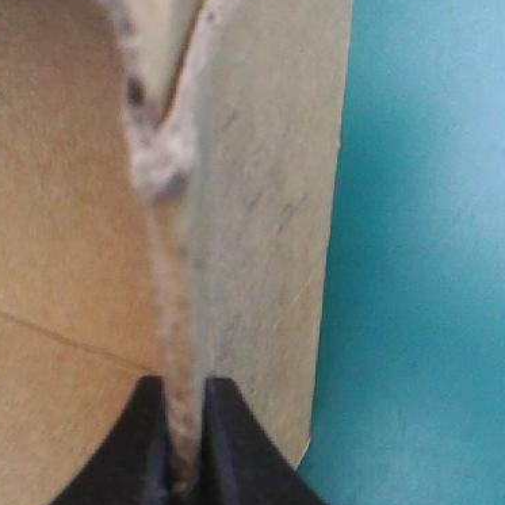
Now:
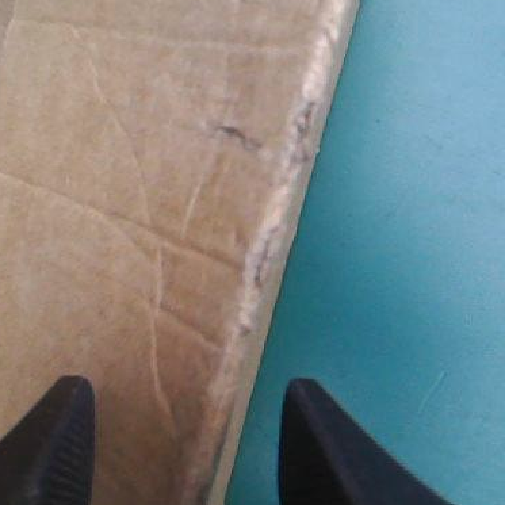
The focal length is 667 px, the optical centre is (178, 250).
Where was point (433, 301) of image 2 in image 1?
[504, 278]
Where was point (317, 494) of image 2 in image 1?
on the gripper
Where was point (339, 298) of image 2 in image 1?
[412, 276]
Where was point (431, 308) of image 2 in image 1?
[501, 284]
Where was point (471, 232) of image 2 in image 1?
out of view
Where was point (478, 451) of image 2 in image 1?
out of view
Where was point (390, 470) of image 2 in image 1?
on the gripper
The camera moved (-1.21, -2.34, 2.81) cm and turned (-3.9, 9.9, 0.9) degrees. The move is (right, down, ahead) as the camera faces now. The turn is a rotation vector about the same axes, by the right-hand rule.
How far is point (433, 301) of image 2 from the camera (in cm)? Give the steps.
Same point in image 1: (504, 278)
Lens distortion: small
With the camera's turn undone = (504, 278) rotated by (3.9, -9.9, -0.9) degrees = (371, 228)
Shift in y = 228 - 301 = -73 px
Pixels from centre = 228 - 250 = -22 px
Depth = (focal length * move down - pixels from centre * move ahead) / shift = (667 * (-2.34) - (-22) * 2.81) / (-73) = (-1560.78 - (-61.82)) / (-73) = -1498.96 / (-73) = 20.5 cm
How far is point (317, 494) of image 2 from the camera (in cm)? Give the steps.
Same point in image 1: it moves with the camera, so can't triangulate
Depth ≈ 9.5 cm
